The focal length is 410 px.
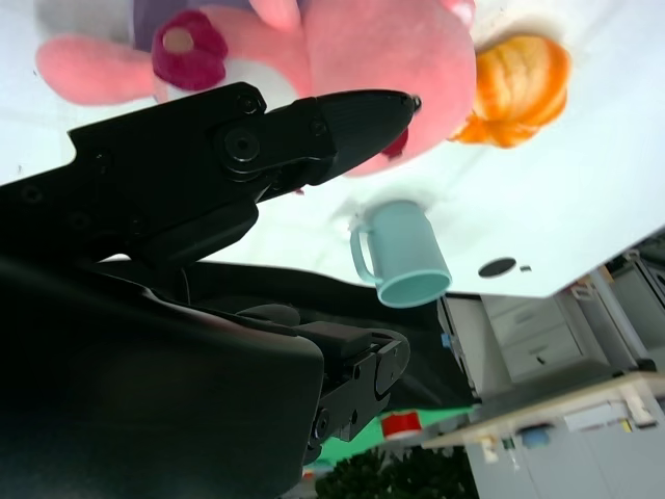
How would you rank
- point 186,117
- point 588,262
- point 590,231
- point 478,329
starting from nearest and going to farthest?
point 186,117 → point 590,231 → point 588,262 → point 478,329

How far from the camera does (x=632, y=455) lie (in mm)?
1765

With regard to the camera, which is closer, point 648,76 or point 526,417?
point 648,76

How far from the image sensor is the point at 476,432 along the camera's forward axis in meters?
2.132

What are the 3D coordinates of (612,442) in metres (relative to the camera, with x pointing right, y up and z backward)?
(1.254, -0.859, -1.831)

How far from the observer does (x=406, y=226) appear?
1.419 feet

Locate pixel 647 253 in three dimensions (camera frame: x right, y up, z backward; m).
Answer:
(1.600, -0.003, -2.073)

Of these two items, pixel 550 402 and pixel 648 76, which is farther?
pixel 550 402

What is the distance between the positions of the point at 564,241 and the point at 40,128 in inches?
24.42

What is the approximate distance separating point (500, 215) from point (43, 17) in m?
0.470

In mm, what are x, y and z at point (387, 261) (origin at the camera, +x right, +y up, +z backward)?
(52, -9, -411)

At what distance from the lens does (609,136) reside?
1.344ft

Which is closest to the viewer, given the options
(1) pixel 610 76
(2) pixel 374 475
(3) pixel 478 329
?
(1) pixel 610 76

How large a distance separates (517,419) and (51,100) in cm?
212.6

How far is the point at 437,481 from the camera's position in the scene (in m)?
4.426

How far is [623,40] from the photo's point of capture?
12.54 inches

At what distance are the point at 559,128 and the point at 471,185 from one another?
0.099 meters

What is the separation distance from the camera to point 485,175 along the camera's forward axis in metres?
0.434

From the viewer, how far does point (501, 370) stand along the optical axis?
206.1 cm

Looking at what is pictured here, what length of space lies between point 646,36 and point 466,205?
0.706ft

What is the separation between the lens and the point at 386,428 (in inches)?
38.80

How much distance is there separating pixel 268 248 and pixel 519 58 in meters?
0.323

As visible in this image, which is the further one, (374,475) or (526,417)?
(374,475)
